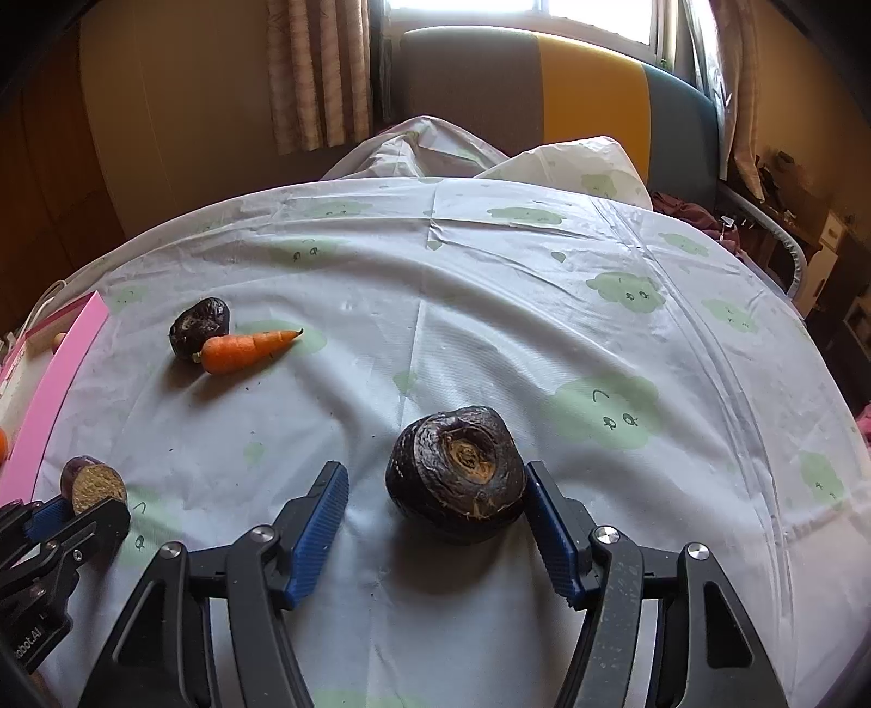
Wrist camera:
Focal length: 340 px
In Hebrew reading order, which of the dark round tuber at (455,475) or the carrot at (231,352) would be read last? -> The carrot
A point one quarter of the way from the carrot toward the dark round tuber lies on which side of the carrot, left or right? -> Right
To crop the carrot out of the photo while keeping the dark round tuber, which edge should you trim from: top or bottom? -> Top
Would it be a mistake to say the carrot is farther from the camera than the dark round tuber? -> No
If something moved straight from the lens to each object at the same pace, which trip, to the carrot or the dark round tuber, would be quicker? -> The dark round tuber
